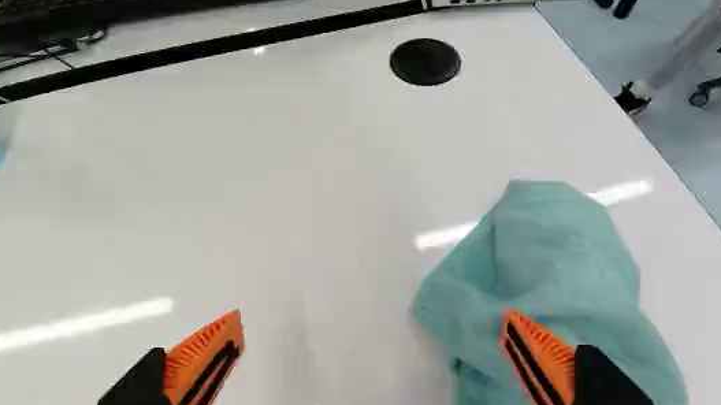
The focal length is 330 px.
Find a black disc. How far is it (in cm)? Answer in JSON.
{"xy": [426, 60], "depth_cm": 41.3}
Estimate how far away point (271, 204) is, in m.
0.33
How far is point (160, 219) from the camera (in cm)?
32.2
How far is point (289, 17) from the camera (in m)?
0.46
